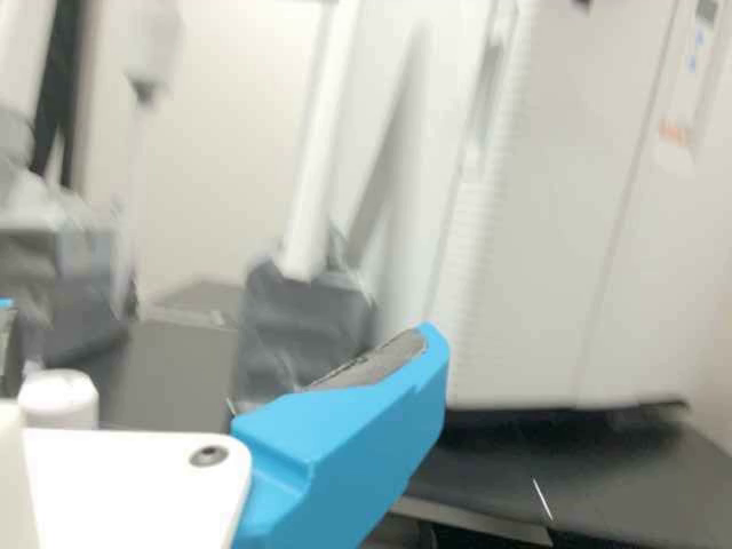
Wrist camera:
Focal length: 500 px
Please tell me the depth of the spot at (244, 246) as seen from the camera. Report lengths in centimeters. 102.8cm
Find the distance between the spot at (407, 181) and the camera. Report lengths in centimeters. 41.0cm
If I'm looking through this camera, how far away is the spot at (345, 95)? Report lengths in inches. 14.4in
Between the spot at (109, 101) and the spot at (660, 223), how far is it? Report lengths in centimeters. 116.2cm
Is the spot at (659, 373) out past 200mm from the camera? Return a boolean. true
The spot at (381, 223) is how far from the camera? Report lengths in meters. 0.443m
